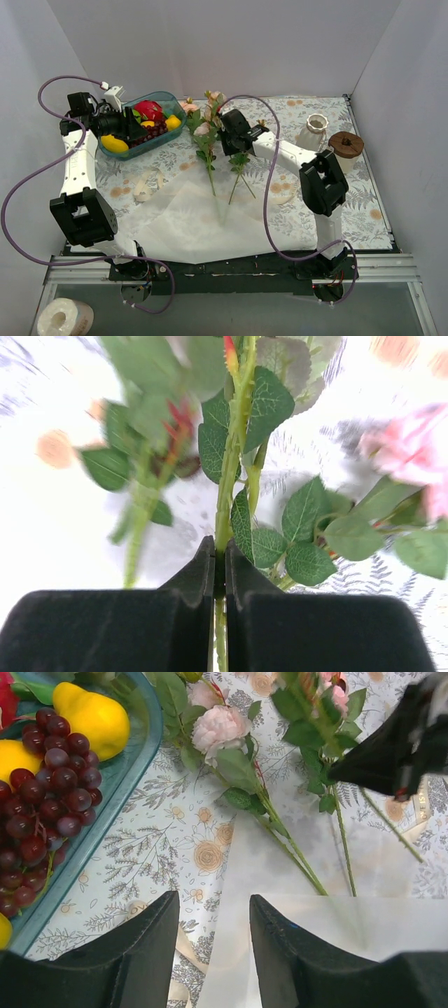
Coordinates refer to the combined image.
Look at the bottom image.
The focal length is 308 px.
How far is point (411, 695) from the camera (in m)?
0.276
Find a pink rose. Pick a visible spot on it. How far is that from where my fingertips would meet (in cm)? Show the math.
Where the fingertips would meet: at (213, 899), depth ≈ 14.9 cm
Pink rose: at (221, 728), depth ≈ 34.5 cm
Forward = object depth - fingertip depth = 34.5 - 14.9 = 19.6 cm
Right of the fingertips ≈ 0.7 cm
Down from the fingertips ≈ -16.9 cm
Total distance = √(forward² + right² + down²) = √(19.6² + 0.7² + (-16.9)²) = 25.9 cm
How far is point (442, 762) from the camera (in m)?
0.278
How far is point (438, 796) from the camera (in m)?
0.592
